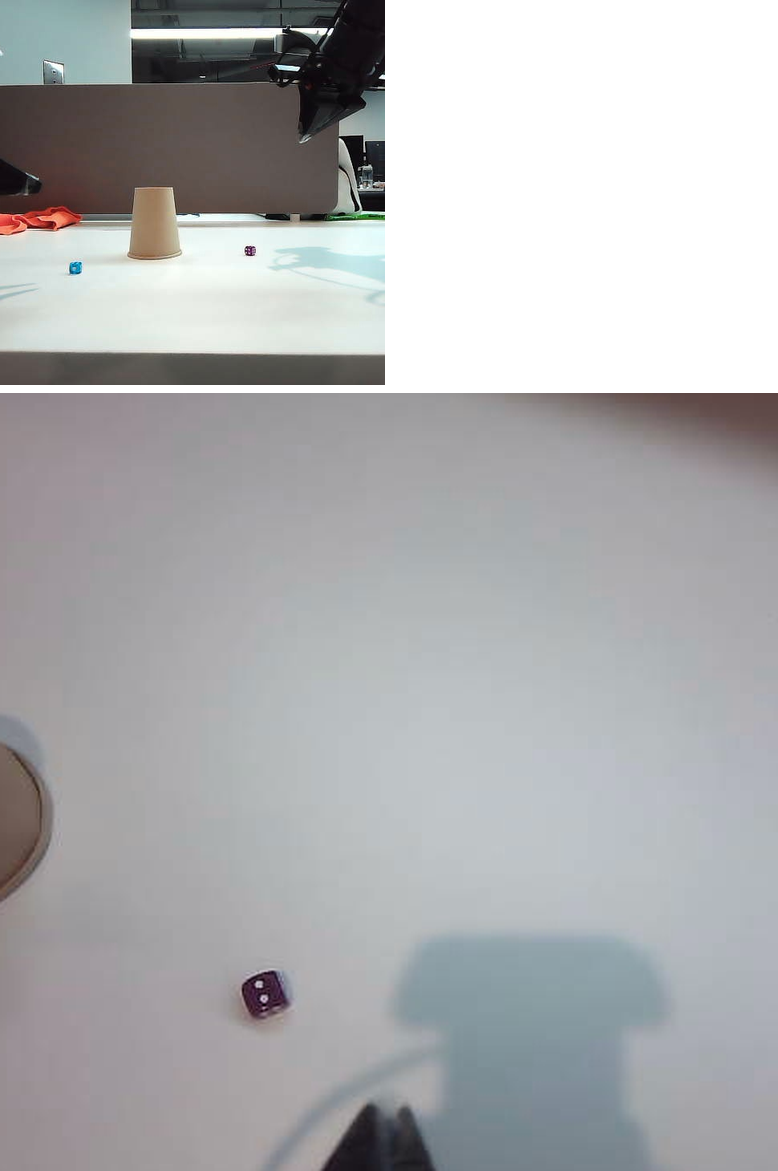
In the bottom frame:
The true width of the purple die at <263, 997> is 13 millimeters.
